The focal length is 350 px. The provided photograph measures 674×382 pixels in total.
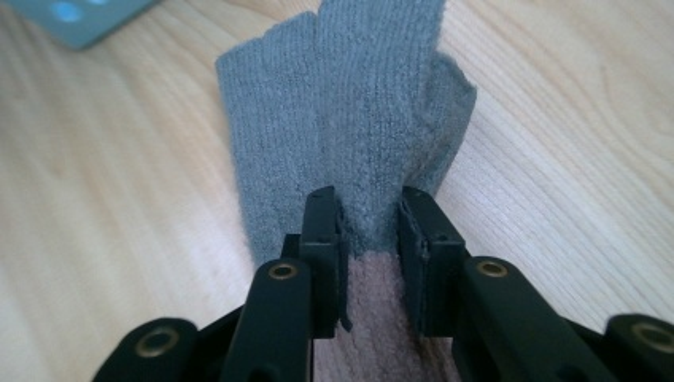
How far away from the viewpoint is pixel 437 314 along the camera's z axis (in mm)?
77

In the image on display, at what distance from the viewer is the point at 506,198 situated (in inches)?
5.71

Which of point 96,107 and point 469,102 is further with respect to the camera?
point 96,107

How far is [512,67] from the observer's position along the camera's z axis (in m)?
0.156

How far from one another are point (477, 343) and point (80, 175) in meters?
0.179

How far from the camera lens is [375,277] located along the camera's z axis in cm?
10.6

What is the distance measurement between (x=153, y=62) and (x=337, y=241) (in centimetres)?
14.9

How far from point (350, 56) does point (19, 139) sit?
17.2 cm

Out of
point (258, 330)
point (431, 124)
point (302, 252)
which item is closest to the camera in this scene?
point (258, 330)

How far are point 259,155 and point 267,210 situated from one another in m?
0.022

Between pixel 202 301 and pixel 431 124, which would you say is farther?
pixel 202 301

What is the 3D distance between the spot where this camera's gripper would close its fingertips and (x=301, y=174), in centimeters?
2.9

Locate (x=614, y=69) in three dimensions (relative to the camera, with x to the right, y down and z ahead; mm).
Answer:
(124, -55, 152)

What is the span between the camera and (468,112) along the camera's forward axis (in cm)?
13.4

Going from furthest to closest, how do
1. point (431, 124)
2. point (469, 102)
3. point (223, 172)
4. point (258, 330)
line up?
point (223, 172) → point (469, 102) → point (431, 124) → point (258, 330)

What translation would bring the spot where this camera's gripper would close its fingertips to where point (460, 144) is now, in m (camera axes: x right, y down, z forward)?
(0.037, -0.026, 0.016)

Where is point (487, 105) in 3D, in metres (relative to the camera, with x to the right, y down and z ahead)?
(0.068, -0.038, 0.153)

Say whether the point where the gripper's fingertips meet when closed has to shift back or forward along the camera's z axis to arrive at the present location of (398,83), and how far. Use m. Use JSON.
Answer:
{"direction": "back", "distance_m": 0.018}

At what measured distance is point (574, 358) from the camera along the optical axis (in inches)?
1.88

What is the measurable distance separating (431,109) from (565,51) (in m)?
0.101

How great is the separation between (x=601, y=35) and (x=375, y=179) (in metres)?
0.142

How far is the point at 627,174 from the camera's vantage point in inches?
5.65

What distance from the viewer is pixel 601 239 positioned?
139mm

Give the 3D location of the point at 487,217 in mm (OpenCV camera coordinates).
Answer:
(63, 11, 144)

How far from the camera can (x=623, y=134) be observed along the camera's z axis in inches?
5.77

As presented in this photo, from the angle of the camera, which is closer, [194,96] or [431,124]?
[431,124]

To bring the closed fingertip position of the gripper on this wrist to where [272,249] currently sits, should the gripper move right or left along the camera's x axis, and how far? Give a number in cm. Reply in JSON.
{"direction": "left", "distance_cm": 3.3}
